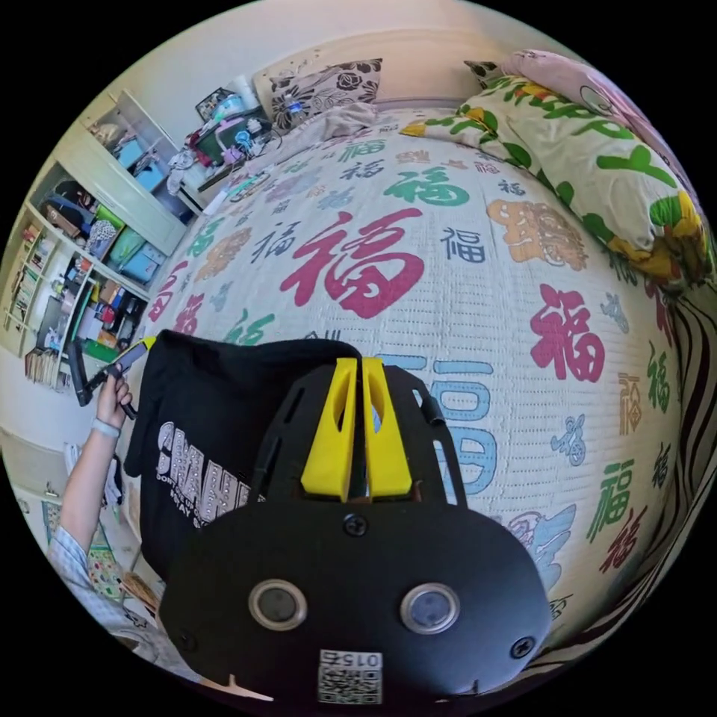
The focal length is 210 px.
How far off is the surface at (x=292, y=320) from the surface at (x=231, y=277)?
Looks like 0.225 meters.
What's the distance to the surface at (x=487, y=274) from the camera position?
The depth is 0.222 meters.
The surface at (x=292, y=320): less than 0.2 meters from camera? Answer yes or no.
No.
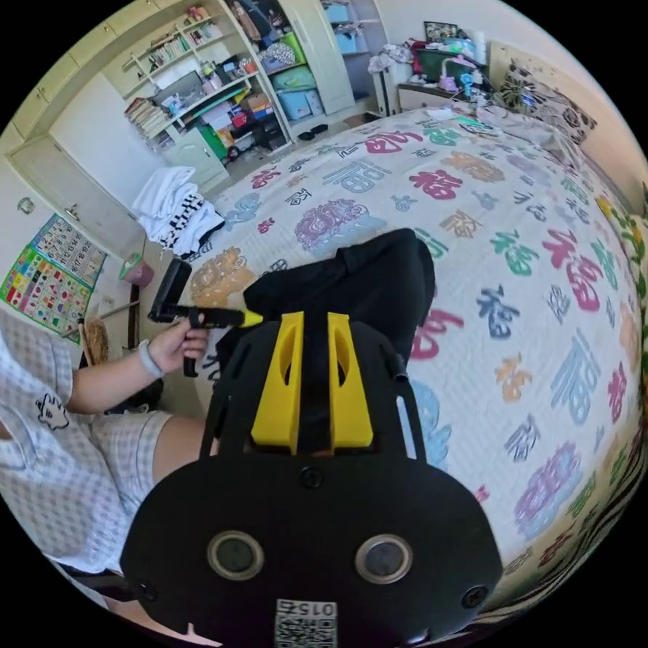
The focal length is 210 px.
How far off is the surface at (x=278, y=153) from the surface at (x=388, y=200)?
Looks like 1.992 meters.
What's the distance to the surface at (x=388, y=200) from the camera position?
The depth is 0.393 meters.
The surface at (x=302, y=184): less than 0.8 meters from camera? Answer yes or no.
Yes.
